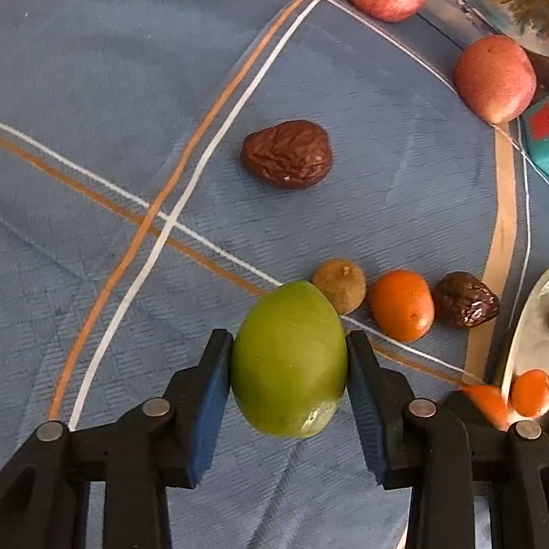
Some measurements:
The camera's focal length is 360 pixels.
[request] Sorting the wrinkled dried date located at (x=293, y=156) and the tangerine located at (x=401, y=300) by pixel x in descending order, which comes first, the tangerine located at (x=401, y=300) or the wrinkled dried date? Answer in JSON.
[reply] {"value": "the tangerine"}
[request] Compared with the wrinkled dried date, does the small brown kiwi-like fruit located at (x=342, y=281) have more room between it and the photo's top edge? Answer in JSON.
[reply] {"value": "yes"}
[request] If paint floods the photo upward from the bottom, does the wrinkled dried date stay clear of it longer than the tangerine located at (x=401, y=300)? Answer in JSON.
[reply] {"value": "yes"}
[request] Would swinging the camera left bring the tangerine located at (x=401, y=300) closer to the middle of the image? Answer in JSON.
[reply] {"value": "no"}
